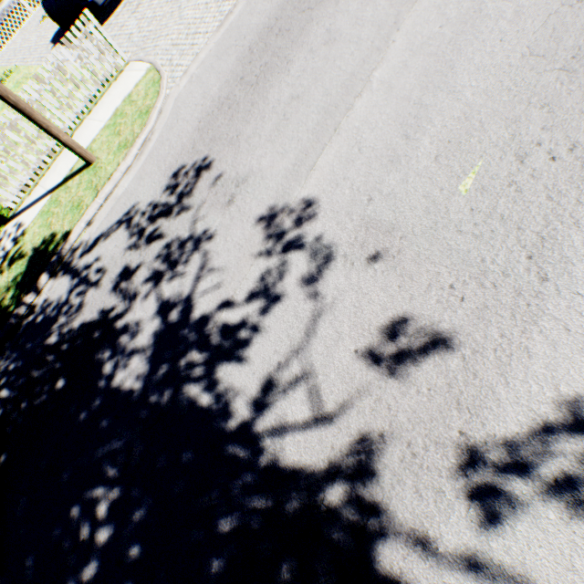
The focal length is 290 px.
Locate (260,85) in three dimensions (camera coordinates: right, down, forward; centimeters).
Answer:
(-59, -387, 546)

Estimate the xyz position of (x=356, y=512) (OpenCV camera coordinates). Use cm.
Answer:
(57, 194, 257)

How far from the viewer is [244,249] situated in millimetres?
4176

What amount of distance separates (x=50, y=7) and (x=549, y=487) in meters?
19.9

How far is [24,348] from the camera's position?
546 cm

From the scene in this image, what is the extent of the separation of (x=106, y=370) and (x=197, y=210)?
2.86 metres

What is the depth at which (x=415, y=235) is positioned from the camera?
3260 mm

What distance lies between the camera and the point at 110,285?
5.11 meters

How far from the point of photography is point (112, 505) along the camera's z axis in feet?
11.6

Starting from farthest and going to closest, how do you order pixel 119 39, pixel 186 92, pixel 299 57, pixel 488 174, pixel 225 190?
pixel 119 39
pixel 186 92
pixel 299 57
pixel 225 190
pixel 488 174

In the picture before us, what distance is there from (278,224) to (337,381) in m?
2.24

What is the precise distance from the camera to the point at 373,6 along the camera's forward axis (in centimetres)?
498

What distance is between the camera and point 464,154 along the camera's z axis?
3377 mm

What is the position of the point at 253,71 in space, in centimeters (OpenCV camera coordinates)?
(-76, -432, 573)

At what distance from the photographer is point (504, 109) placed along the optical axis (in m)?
3.38

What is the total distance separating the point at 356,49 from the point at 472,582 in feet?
21.7

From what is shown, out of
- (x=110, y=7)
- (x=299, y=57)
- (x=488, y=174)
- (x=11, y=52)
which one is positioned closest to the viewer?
(x=488, y=174)

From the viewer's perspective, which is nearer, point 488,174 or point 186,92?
point 488,174

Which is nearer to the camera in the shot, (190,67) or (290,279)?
(290,279)

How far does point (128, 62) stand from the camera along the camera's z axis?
8352 mm

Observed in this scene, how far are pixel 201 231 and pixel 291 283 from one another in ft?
6.47

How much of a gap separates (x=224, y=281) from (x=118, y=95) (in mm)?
7237

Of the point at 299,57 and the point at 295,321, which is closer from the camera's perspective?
the point at 295,321
